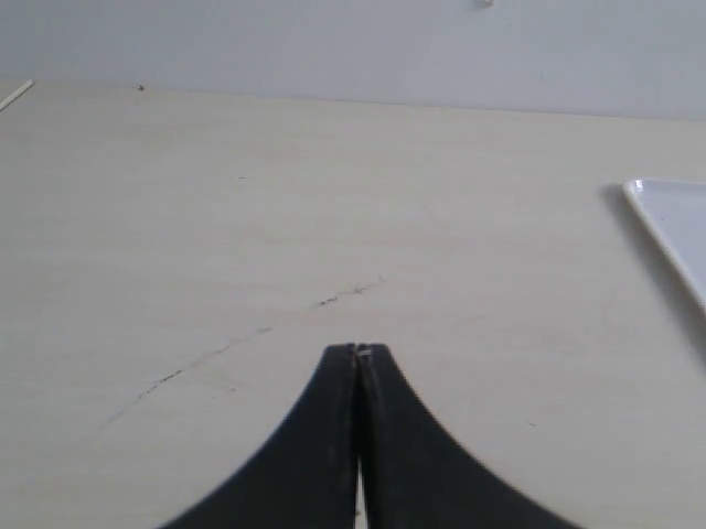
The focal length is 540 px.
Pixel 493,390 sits 13 in from the camera.
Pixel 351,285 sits 15 in from the camera.
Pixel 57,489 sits 10 in from the camera.
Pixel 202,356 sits 13 in from the camera.
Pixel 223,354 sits 13 in from the camera.
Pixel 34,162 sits 19 in from the camera.
